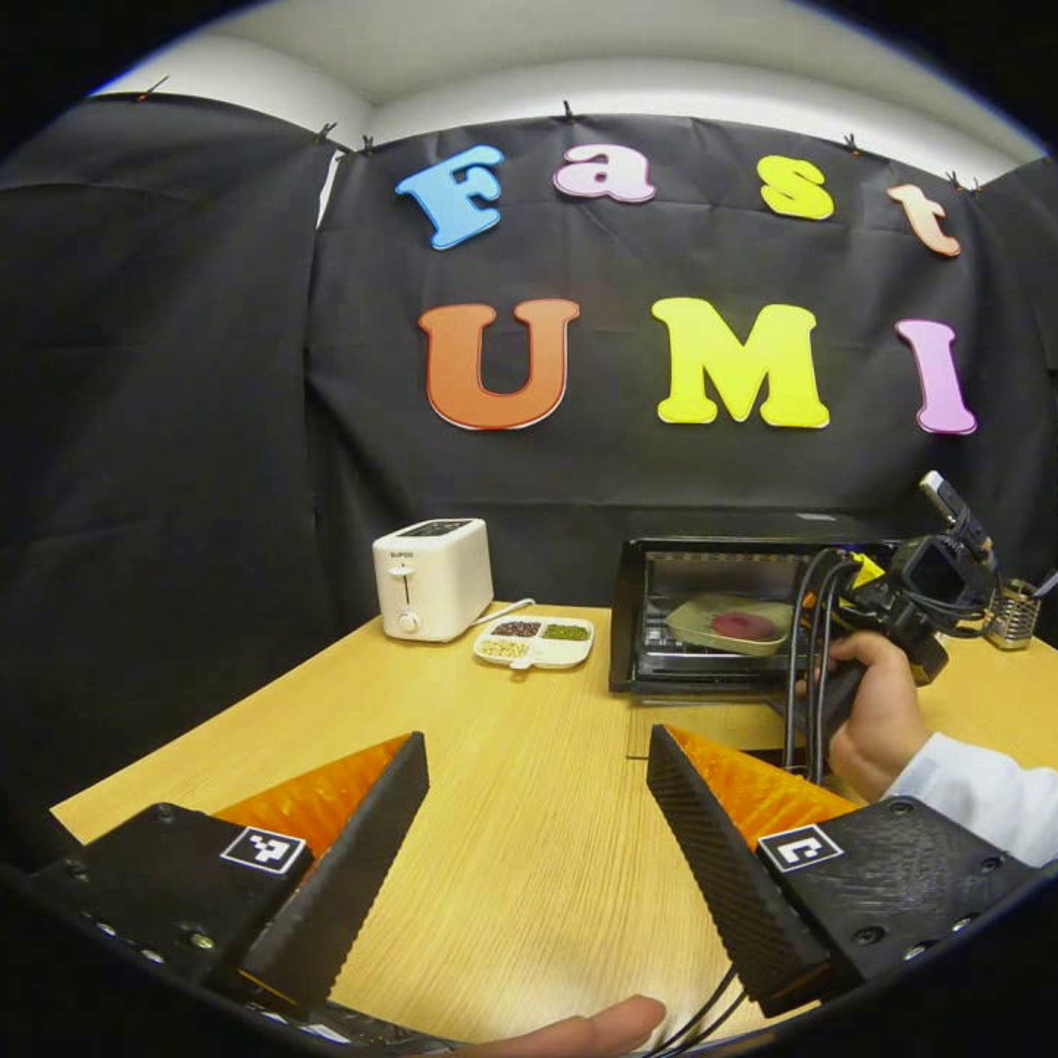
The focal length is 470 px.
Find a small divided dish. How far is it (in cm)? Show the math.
Location: (525, 641)
Opposite edges: (473, 643), (591, 643)
Apparent span = 591 - 473 = 118 px
Actual span: about 14.7 cm
Distance from the camera = focal length * actual span / apparent span = 470 * 14.7 / 118 = 58.6 cm
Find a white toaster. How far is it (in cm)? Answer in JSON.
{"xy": [434, 556], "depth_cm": 58.2}
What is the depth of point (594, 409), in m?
0.795
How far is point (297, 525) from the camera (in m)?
0.807
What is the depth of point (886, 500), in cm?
70.8
